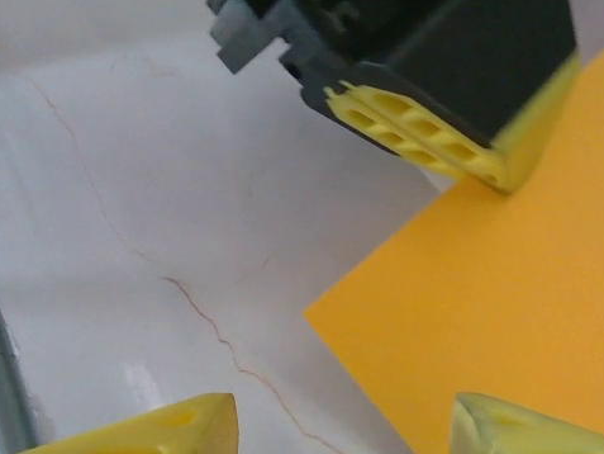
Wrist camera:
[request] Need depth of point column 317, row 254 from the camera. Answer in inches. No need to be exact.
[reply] Around 7in
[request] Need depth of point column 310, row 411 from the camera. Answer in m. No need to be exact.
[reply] Around 0.16m
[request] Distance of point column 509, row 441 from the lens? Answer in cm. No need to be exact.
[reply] Around 7cm
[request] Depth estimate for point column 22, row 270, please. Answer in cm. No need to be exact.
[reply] Around 21cm
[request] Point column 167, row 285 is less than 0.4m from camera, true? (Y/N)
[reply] Y
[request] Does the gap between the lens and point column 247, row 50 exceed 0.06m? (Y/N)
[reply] Y
